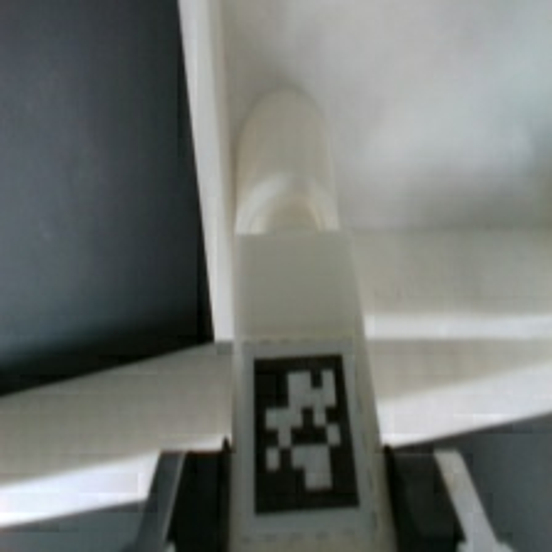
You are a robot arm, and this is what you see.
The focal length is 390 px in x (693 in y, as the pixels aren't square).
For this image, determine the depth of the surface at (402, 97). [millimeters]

It's roughly 133 mm from the lens.

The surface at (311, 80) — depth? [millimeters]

The camera is 130 mm from the surface at (311, 80).

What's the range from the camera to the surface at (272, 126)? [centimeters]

I'd say 12.9 cm.

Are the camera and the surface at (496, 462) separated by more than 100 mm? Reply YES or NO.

YES

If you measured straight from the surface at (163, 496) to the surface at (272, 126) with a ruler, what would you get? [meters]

That's roughly 0.078 m.

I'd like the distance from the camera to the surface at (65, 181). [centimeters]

The surface at (65, 181) sits about 14.8 cm away.

